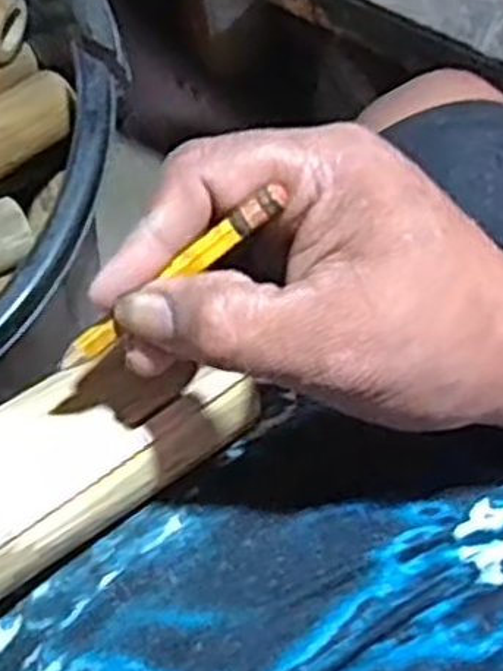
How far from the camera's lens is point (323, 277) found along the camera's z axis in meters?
0.248

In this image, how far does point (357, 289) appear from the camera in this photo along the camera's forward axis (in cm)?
24.6

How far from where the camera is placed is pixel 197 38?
1.203m

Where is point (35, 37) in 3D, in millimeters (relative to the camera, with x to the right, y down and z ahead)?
(-179, -246, 783)

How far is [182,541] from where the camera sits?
0.306 metres

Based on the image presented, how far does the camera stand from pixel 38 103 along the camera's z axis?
27.10 inches

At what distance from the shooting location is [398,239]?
24.9 centimetres

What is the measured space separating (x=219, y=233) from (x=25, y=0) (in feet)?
1.895

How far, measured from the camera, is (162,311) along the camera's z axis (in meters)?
0.253

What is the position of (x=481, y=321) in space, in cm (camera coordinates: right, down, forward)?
(5.9, -0.3, 25.5)

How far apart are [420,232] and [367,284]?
0.064 feet

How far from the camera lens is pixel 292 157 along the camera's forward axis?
9.91 inches

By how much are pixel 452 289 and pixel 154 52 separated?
3.403 feet

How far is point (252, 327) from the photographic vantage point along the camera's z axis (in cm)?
24.0

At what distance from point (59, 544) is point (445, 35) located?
1.608ft

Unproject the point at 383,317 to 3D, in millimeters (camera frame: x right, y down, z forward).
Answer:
(33, -4, 245)
